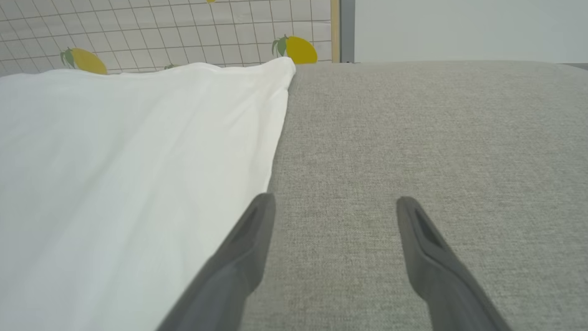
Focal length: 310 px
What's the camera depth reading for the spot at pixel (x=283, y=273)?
14.0cm
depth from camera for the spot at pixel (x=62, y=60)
89.5cm
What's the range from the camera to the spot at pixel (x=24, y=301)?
14.1cm
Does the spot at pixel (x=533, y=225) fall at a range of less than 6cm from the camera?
No
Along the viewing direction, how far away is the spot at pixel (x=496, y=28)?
86.0cm
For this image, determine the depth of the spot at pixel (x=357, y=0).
85.1cm
